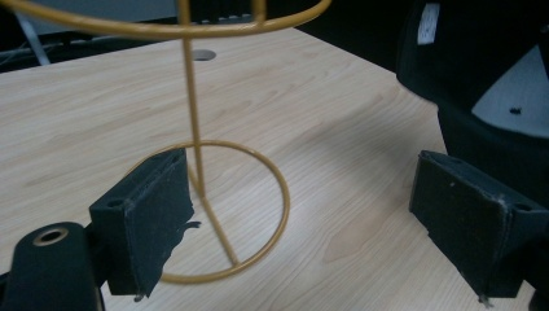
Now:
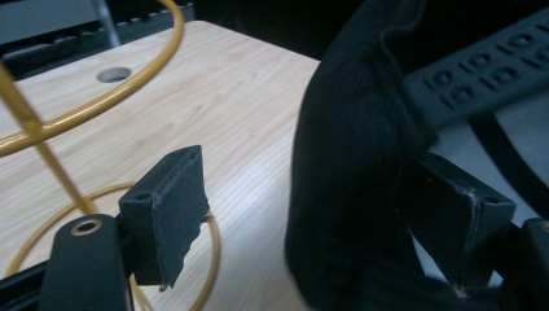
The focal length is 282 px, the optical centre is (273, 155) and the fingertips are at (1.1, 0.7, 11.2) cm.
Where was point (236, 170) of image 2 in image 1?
[306, 147]
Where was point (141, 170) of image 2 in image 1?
[223, 133]
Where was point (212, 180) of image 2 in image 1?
[285, 152]
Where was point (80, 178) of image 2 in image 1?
[172, 130]
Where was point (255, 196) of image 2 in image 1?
[323, 171]
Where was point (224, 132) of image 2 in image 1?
[297, 115]
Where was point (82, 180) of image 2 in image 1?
[173, 132]
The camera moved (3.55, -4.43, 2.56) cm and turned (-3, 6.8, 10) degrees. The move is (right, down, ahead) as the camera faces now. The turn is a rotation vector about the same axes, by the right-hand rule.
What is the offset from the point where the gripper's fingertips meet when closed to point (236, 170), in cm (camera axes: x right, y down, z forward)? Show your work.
In image 1: (306, 147)
Lens distortion: small
Corrected for the turn = (306, 147) rotated by (3, -6.8, -10) degrees = (269, 130)
Shift in y = 130 - 170 = -40 px
Pixels from centre = 130 - 155 = -25 px
Depth = (focal length * move down - pixels from centre * move ahead) / shift = (282 * (-4.43) - (-25) * 2.56) / (-40) = (-1249.26 - (-64)) / (-40) = -1185.26 / (-40) = 29.6 cm
Right of the camera = (x - centre x) * depth / focal length = (236 - 273) * 29.6 / 282 = -3.9 cm
Down from the camera = (y - centre y) * depth / focal length = (170 - 155) * 29.6 / 282 = 1.6 cm
Offset = (right, down, depth) - fingertips = (-3.9, 1.6, 29.6) - (1.1, 0.7, 11.2) = (-5.0, 0.9, 18.4) cm
Between the fingers? no
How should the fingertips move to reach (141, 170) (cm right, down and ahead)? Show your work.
In image 1: (223, 133)
Lens distortion: small
Corrected for the turn = (223, 133) rotated by (3, -6.8, -10) degrees = (183, 130)
Shift in x = 183 - 141 = 42 px
Pixels from centre = 183 - 273 = -90 px
Depth = (focal length * move right - pixels from centre * move ahead) / shift = (282 * 3.55 - (-90) * 2.56) / 42 = (1001.1 - (-230.4)) / 42 = 1231.5 / 42 = 29.3 cm
Right of the camera = (x - centre x) * depth / focal length = (141 - 273) * 29.3 / 282 = -13.7 cm
Down from the camera = (y - centre y) * depth / focal length = (170 - 155) * 29.3 / 282 = 1.6 cm
Offset = (right, down, depth) - fingertips = (-13.7, 1.6, 29.3) - (1.1, 0.7, 11.2) = (-14.8, 0.9, 18.1) cm
Between the fingers? no
